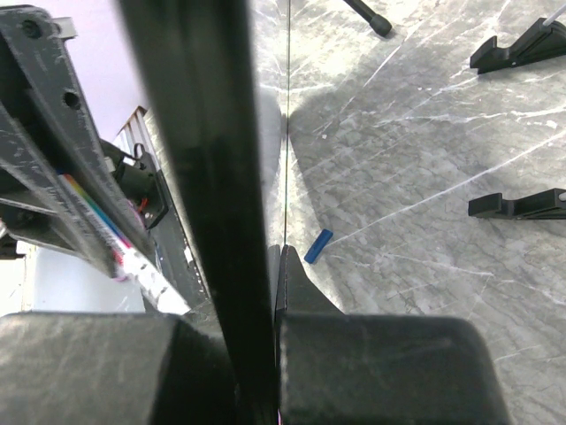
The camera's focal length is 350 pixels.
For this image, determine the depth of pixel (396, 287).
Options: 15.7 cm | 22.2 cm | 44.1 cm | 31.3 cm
31.3 cm
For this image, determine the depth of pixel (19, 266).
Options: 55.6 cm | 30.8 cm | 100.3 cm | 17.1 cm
100.3 cm
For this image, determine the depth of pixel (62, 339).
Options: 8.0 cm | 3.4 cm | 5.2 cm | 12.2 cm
3.4 cm
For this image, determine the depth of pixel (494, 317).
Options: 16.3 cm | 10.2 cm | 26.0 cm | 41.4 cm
26.0 cm
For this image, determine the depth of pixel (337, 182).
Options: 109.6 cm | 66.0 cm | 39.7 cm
39.7 cm
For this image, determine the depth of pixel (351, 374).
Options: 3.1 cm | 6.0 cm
3.1 cm
